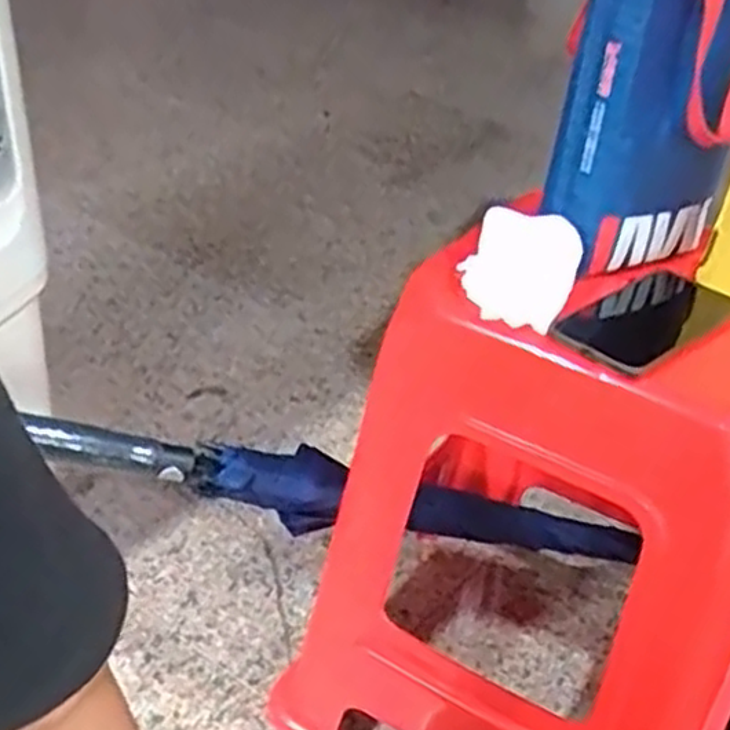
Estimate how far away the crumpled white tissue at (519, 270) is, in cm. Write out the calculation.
Edge pixels: (546, 215), (512, 328)
Real size ≈ 8.8 cm
Size in pixels = √((546 - 512)² + (328 - 215)²) = 118 px
Focal length ≈ 920 px
Distance from the camera = focal length × real size / size in pixels = 920 × 8.8 / 118 = 68.6 cm
